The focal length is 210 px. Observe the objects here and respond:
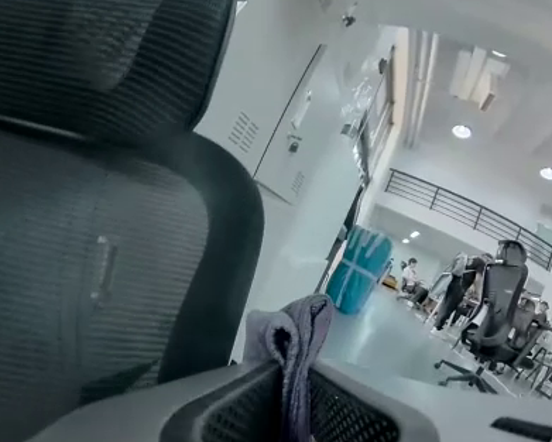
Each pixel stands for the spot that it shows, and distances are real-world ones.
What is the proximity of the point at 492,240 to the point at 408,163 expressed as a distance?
11.763 ft

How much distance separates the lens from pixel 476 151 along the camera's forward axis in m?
5.074

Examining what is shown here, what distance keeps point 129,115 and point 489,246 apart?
797.6 centimetres

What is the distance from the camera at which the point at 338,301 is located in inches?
83.85

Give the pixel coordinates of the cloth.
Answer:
(298,338)

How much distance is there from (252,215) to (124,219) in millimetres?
102

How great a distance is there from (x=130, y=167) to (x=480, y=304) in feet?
6.952

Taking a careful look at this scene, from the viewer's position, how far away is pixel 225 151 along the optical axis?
188 millimetres

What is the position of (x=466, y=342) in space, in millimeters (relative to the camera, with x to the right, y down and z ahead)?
(1506, 909, 1153)

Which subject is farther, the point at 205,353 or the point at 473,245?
the point at 473,245

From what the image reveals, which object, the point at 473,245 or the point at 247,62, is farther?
the point at 473,245

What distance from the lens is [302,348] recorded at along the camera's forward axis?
0.292 feet

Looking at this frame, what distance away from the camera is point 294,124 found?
56.7cm

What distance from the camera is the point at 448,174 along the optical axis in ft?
18.263

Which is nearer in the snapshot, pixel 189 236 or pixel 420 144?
pixel 189 236

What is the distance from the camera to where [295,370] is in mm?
85

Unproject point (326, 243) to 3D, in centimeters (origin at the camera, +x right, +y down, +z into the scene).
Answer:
(27.3, 11.9, 113.2)

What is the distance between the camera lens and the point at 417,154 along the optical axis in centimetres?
613.0
